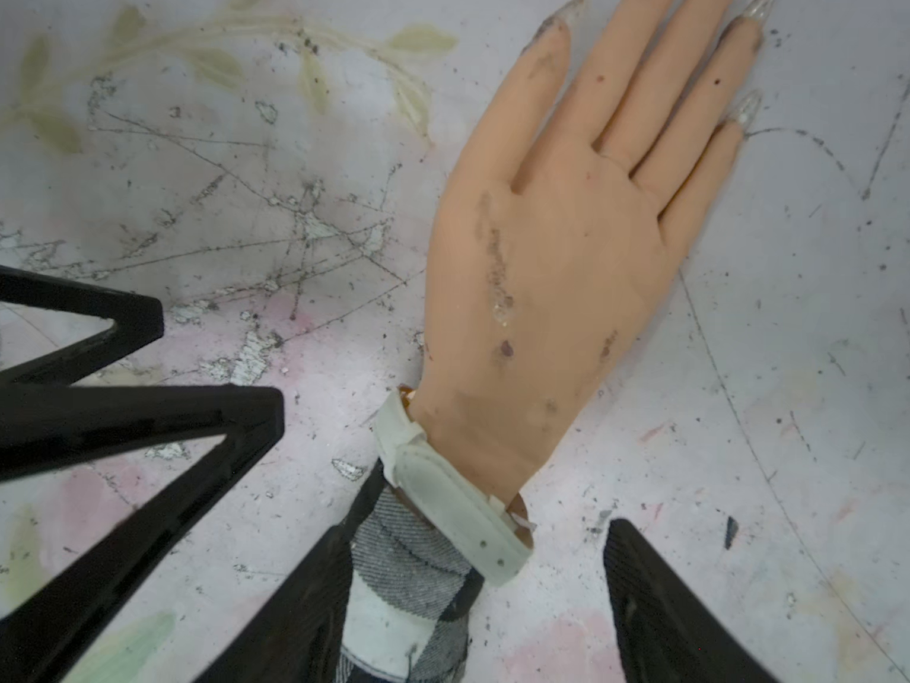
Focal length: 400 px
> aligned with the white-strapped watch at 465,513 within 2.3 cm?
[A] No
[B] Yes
B
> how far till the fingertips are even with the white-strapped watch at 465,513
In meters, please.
0.017 m.
